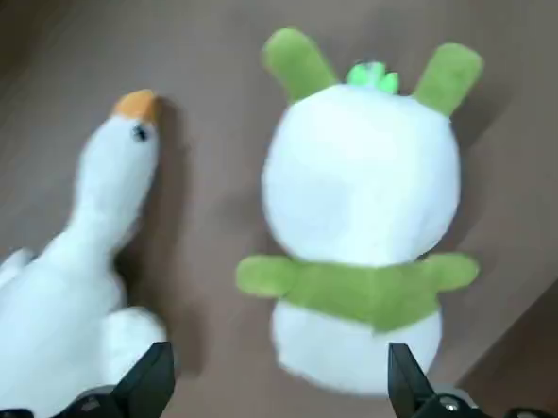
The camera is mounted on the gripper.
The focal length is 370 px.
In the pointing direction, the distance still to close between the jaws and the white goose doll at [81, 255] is 3.5 inches.
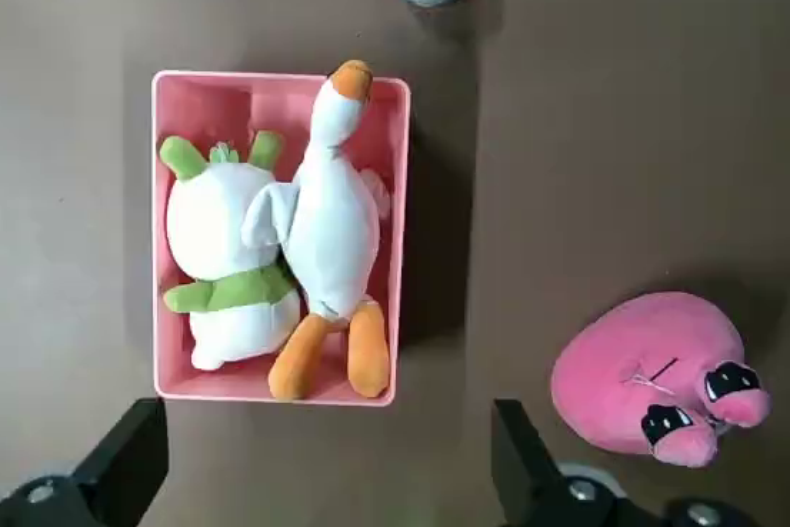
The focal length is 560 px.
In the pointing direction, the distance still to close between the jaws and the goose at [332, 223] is 15.0 inches.
